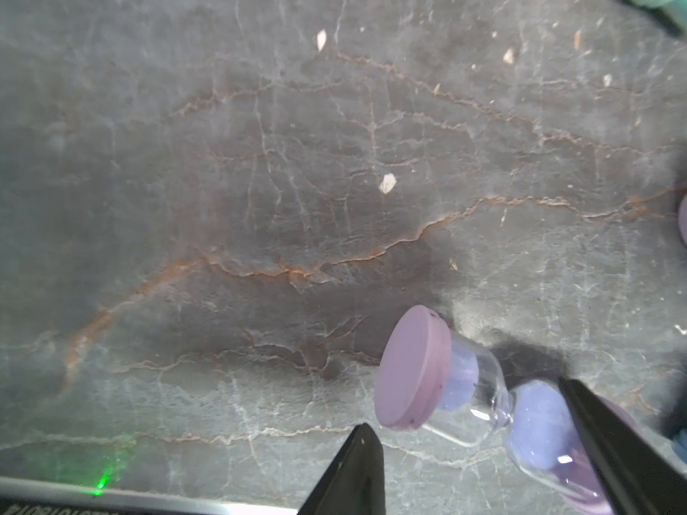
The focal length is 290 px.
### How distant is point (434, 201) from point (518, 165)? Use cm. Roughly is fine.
around 5 cm

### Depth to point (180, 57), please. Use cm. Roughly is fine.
around 9 cm

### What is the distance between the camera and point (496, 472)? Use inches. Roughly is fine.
around 6 in

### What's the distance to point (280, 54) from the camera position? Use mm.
around 98 mm

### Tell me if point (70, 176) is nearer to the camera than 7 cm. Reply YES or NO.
NO

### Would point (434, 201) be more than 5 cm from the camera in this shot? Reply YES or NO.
YES

